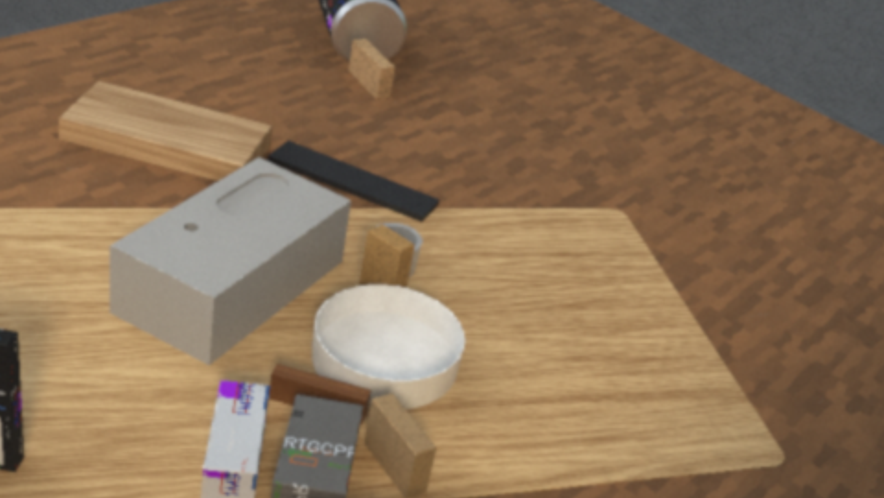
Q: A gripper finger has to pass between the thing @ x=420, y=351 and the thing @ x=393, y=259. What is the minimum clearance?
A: 0.7 cm
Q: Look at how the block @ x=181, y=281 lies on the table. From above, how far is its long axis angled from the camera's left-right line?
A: 60°
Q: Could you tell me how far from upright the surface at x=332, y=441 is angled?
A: 90°
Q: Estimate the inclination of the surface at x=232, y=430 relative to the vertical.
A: 90°
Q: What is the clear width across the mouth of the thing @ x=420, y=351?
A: 9.9 cm
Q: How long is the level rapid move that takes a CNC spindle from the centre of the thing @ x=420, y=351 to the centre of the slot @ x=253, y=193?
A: 14.4 cm
